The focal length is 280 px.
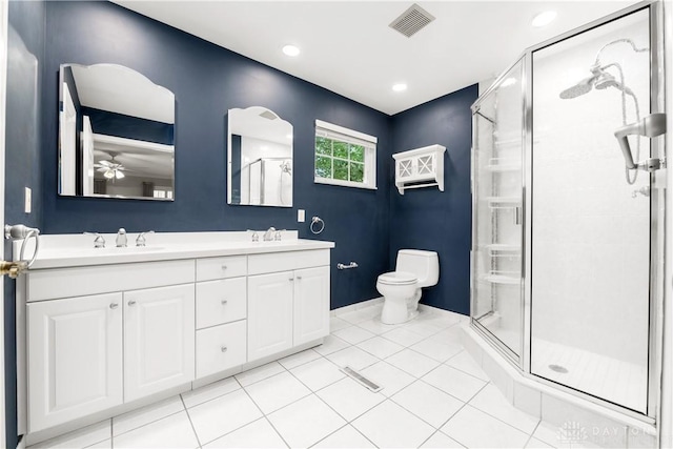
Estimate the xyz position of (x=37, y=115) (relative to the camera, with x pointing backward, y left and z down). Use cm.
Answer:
(-154, 163, -60)

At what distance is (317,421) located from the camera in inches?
58.1

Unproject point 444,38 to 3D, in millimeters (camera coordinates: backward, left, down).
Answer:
(-2197, -836, -1443)

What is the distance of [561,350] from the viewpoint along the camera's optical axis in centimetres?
202

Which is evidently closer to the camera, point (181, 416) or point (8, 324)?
point (8, 324)

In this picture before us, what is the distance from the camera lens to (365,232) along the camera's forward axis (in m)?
3.44

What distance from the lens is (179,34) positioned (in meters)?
2.13

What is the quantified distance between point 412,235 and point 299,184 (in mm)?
1525

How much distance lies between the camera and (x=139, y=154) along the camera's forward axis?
1968 millimetres

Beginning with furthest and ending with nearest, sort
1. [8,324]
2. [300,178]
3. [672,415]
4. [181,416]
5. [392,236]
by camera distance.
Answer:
[392,236]
[300,178]
[181,416]
[8,324]
[672,415]

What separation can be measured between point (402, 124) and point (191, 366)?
333cm

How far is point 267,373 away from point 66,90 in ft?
7.15

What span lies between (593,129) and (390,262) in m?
2.33

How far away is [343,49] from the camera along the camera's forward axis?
237 cm

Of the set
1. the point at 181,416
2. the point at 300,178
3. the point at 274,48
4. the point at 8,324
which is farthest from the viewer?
the point at 300,178

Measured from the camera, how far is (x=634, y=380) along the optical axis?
59.4 inches

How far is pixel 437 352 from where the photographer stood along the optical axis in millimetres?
2252

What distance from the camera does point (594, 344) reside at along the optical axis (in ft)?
6.61

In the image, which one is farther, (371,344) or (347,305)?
(347,305)

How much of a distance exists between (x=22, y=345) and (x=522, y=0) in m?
3.26

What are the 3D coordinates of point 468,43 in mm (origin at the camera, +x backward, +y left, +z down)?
(-2250, -1048, -1436)

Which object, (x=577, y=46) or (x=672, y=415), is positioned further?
(x=577, y=46)

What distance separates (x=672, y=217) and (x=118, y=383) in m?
2.21
